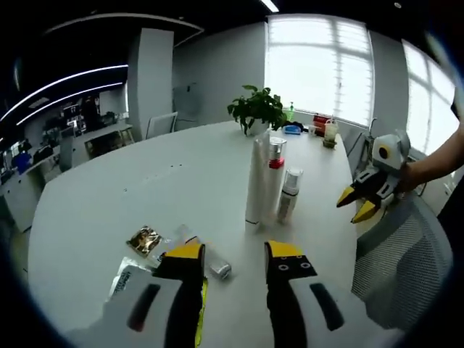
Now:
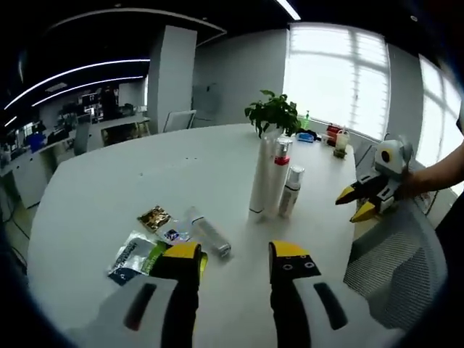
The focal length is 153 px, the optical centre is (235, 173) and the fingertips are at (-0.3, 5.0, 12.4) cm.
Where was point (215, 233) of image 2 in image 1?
[211, 253]
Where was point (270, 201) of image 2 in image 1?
[267, 207]
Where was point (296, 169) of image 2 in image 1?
[294, 172]
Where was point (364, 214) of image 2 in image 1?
[365, 214]
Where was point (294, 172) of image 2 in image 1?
[292, 176]
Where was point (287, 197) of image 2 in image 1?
[286, 204]
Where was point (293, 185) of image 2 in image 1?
[292, 191]
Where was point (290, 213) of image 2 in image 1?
[289, 219]
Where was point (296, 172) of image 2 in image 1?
[294, 175]
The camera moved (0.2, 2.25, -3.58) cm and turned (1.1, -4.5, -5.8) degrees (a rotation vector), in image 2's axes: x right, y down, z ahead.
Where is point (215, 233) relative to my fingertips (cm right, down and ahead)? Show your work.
In image 1: (211, 253)
Lens distortion: too large to triangulate
Estimated depth ≈ 24.4 cm
Right of the camera ≈ -3.4 cm
Down from the camera ≈ 10.2 cm
From the fingertips = (right, down, depth) − fingertips = (-3.4, 10.2, 24.4) − (-0.3, 5.0, 12.4) = (-3.1, 5.2, 12.0) cm
Would closing now pinch that exact spot? no
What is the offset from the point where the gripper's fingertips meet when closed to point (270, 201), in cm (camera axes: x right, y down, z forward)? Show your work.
In image 1: (267, 207)
Lens distortion: too large to triangulate
Estimated depth ≈ 34.1 cm
Right of the camera ≈ 8.0 cm
Down from the camera ≈ 6.3 cm
From the fingertips = (right, down, depth) − fingertips = (8.0, 6.3, 34.1) − (-0.3, 5.0, 12.4) = (8.3, 1.3, 21.7) cm
Would closing now pinch that exact spot? no
